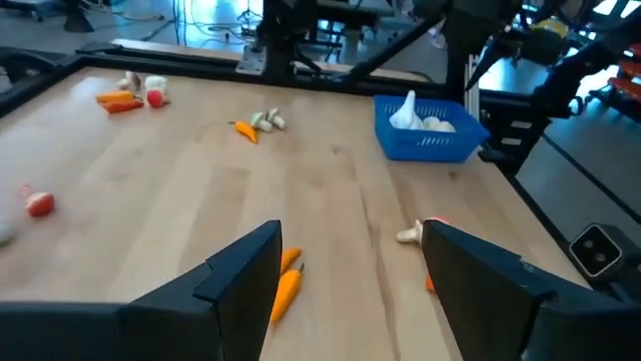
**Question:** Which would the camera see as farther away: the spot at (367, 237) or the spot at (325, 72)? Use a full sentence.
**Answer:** From the camera's viewpoint, the farther of the spot at (367, 237) and the spot at (325, 72) is the spot at (325, 72).

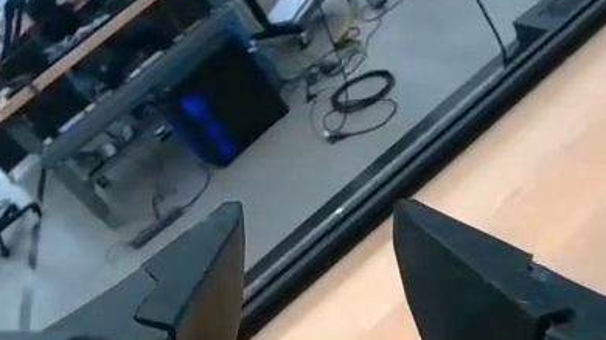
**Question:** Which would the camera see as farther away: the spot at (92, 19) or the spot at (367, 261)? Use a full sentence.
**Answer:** From the camera's viewpoint, the farther of the spot at (92, 19) and the spot at (367, 261) is the spot at (92, 19).

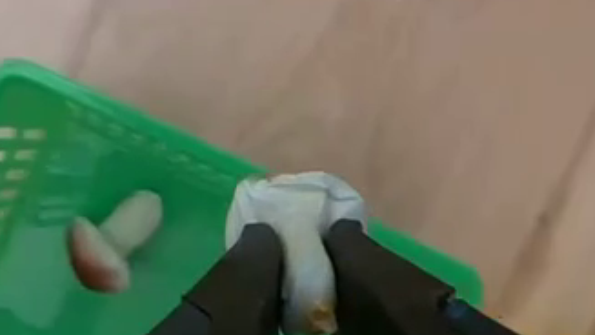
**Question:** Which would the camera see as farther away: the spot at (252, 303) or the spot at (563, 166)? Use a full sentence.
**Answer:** From the camera's viewpoint, the farther of the spot at (252, 303) and the spot at (563, 166) is the spot at (563, 166).

